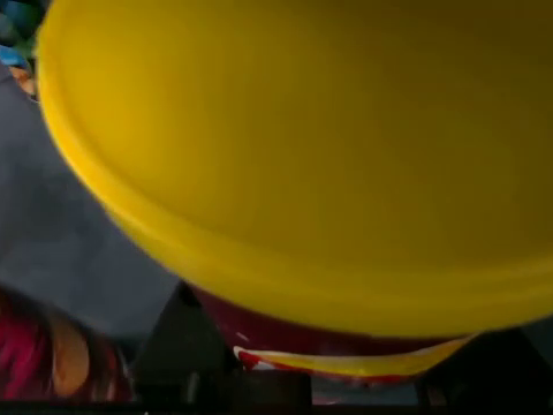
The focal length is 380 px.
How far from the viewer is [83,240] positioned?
0.318 meters

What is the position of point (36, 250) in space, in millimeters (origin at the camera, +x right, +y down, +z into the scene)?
(-195, 35, 315)

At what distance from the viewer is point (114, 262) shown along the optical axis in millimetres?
304

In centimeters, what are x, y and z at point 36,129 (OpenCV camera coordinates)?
(-25.0, -8.1, 40.2)

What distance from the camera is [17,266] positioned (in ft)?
1.006

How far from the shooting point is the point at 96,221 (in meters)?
0.328

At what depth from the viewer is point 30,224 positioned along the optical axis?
1.085ft

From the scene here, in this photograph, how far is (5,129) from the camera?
0.406m

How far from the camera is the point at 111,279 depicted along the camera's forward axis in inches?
11.62

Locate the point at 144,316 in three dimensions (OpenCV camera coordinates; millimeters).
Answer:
(-94, 78, 275)

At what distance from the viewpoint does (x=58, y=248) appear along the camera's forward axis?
0.315 metres

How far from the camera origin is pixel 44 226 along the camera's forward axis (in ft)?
1.077

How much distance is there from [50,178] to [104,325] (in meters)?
0.167
